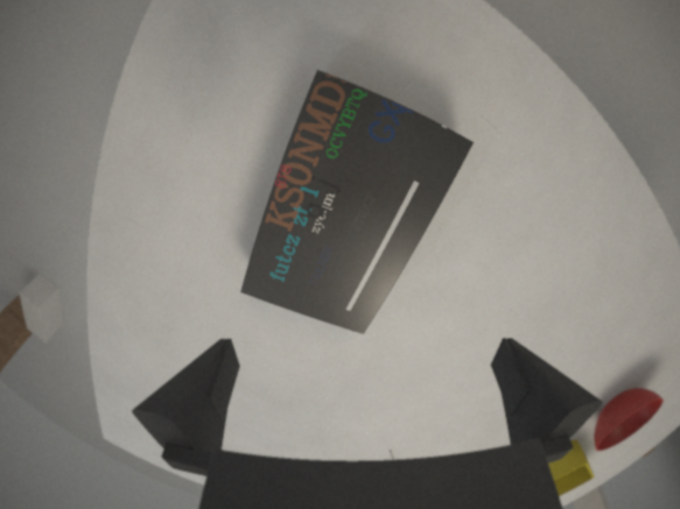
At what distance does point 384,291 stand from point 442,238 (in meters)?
0.06

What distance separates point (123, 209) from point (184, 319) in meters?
0.11

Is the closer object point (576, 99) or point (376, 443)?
point (576, 99)

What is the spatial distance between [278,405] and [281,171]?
0.824 feet

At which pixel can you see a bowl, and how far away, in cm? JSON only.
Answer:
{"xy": [623, 410], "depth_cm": 27.8}

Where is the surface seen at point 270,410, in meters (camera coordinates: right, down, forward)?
(-0.075, 0.168, 0.311)

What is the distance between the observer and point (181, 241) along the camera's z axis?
0.699ft

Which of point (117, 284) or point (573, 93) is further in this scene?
point (117, 284)

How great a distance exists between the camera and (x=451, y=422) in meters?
0.32

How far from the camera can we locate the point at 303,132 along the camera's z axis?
0.15 meters

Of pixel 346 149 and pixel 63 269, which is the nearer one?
pixel 346 149

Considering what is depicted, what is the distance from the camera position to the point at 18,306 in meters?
1.47

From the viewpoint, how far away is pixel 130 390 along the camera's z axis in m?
0.32

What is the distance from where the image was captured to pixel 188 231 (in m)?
0.21

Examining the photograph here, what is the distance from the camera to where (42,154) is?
1048mm

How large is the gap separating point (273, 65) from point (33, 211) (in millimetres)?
1986

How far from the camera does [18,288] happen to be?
1.50m

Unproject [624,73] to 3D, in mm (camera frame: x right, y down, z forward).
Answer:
(1198, -758, 809)

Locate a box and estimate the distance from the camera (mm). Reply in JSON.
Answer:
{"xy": [350, 203], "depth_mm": 165}
